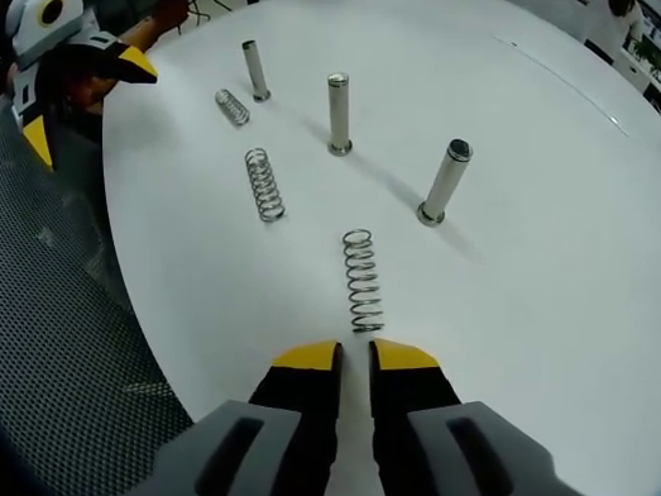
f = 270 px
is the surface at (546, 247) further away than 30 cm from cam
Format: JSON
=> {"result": false}
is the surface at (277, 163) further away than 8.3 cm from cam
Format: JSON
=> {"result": true}
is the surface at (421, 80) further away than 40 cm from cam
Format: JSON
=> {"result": false}
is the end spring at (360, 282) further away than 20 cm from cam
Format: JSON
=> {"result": false}
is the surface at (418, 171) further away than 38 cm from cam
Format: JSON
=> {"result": false}
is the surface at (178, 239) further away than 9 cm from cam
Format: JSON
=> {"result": true}
